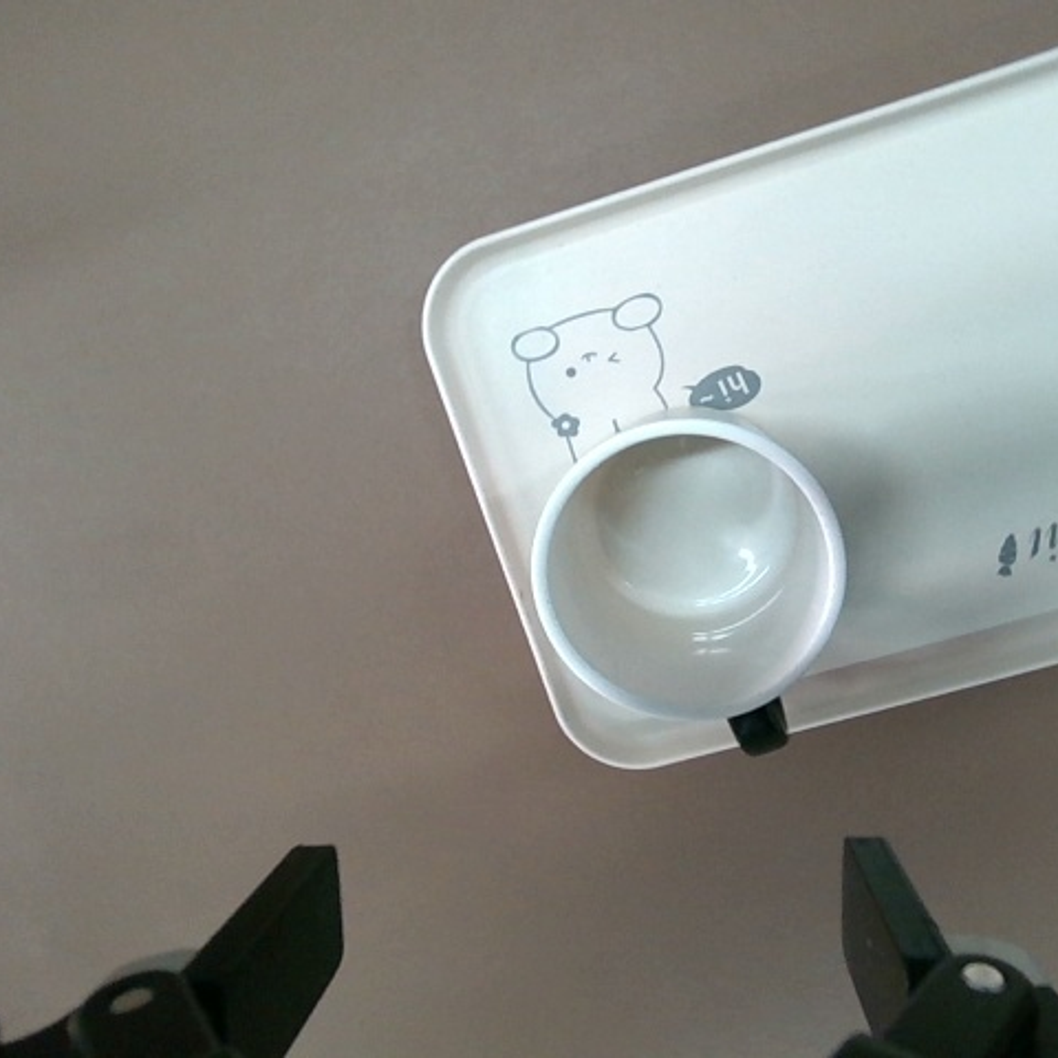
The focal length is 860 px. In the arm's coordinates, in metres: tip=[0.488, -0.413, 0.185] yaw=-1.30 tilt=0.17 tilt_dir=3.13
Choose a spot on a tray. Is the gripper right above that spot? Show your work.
Tray: pixel (992, 292)
Going straight down, the gripper lands at: (647, 576)
Gap right in the picture ≈ 0.130 m
Gap up in the picture ≈ 0.108 m
Picture right, in the arm's axes = (cos(yaw), sin(yaw)) = (cos(-1.30), sin(-1.30)) = (0.267, -0.964)
Picture up, in the arm's axes = (-sin(yaw), cos(yaw)) = (0.964, 0.267)
Move = gap right * picture right + gap up * picture up = 0.130 * (0.267, -0.964) + 0.108 * (0.964, 0.267) = (0.139, -0.096) m
New position = tip + move = (0.488, -0.413) + (0.139, -0.096) = (0.627, -0.509) m
Length of the move = sqrt(0.139^2 + (-0.096)^2) = 0.169 m
Lined up (within 0.02 m)? 0.169 >= 0.02, so no
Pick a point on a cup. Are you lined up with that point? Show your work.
Cup: pixel (691, 549)
Going straight down, the gripper lands at: (647, 576)
Gap right in the picture ≈ 0.018 m
Gap up in the picture ≈ 0.011 m
Picture right, in the arm's axes = (cos(yaw), sin(yaw)) = (cos(-1.30), sin(-1.30)) = (0.267, -0.964)
Picture up, in the arm's axes = (-sin(yaw), cos(yaw)) = (0.964, 0.267)
Move = gap right * picture right + gap up * picture up = 0.018 * (0.267, -0.964) + 0.011 * (0.964, 0.267) = (0.015, -0.014) m
New position = tip + move = (0.488, -0.413) + (0.015, -0.014) = (0.503, -0.427) m
Length of the move = sqrt(0.015^2 + (-0.014)^2) = 0.021 m
Lined up (within 0.02 m)? 0.021 >= 0.02, so no
